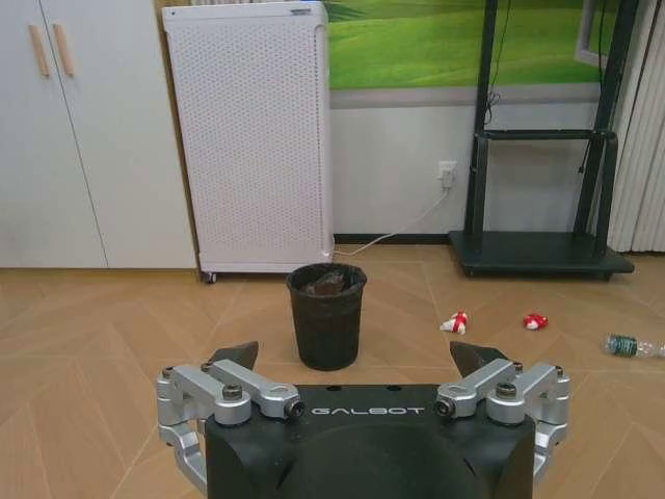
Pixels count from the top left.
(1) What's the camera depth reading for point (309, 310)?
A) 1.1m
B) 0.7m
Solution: A
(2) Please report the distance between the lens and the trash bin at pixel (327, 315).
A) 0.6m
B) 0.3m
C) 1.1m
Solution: C
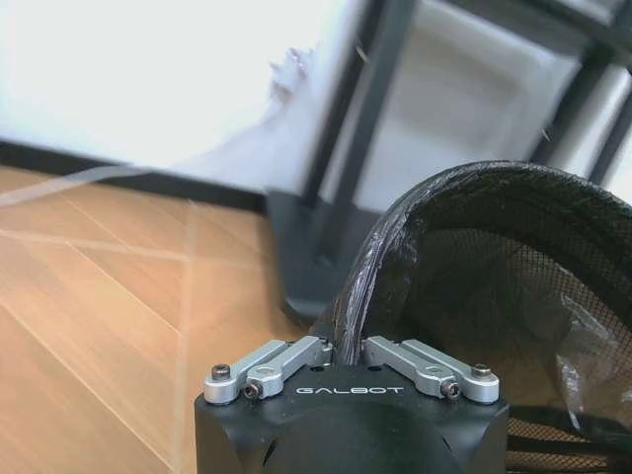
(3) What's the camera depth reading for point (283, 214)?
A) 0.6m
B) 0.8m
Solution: B
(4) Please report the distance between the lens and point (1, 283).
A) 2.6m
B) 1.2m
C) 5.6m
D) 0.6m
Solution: D
